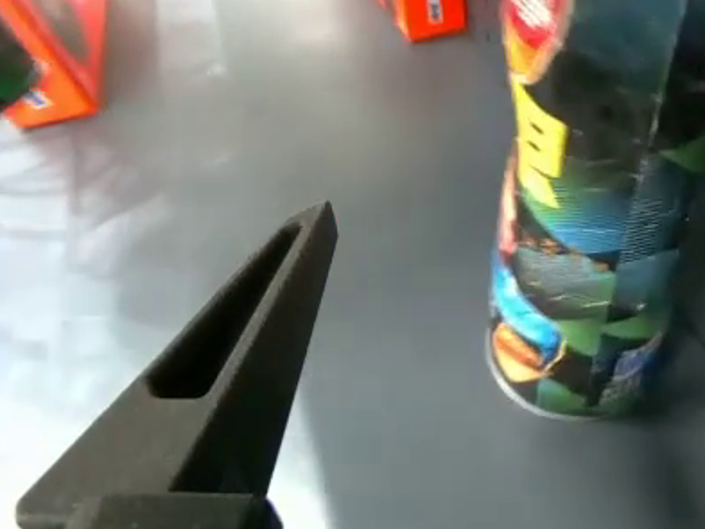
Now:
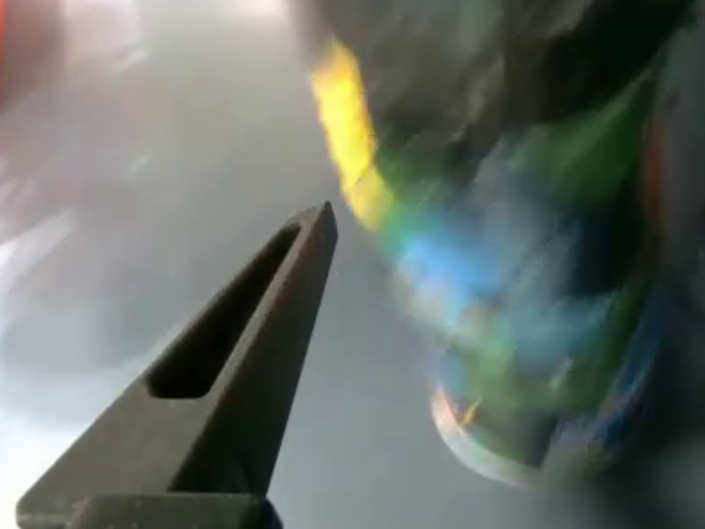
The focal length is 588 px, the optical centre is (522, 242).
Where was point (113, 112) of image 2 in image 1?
[199, 115]
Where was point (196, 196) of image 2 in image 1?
[268, 190]
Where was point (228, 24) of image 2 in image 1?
[296, 45]
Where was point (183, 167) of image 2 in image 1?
[257, 166]
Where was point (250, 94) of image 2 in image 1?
[314, 107]
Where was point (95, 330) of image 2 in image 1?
[186, 293]
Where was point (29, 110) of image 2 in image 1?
[129, 109]
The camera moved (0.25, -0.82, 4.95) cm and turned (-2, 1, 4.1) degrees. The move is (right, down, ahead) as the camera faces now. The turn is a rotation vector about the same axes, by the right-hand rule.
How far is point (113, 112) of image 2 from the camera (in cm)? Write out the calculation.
In image 1: (199, 115)
Lens distortion: small
With the camera's turn undone = (199, 115) rotated by (2, -1, -4.1) degrees = (174, 116)
Parallax in x = 174 - 113 = 61 px
Pixels from centre = 174 - 522 = -348 px
Depth = (focal length · move right - pixels from centre · move ahead) / parallax = (588 · 0.25 - (-348) · 4.95) / 61 = (147 - (-1722.6)) / 61 = 1869.6 / 61 = 30.6 cm
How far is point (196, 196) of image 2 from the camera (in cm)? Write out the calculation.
In image 1: (268, 190)
Lens distortion: small
With the camera's turn undone = (268, 190) rotated by (2, -1, -4.1) degrees = (251, 188)
Parallax in x = 251 - 196 = 55 px
Pixels from centre = 251 - 522 = -271 px
Depth = (focal length · move right - pixels from centre · move ahead) / parallax = (588 · 0.25 - (-271) · 4.95) / 55 = (147 - (-1341.45)) / 55 = 1488.45 / 55 = 27.1 cm
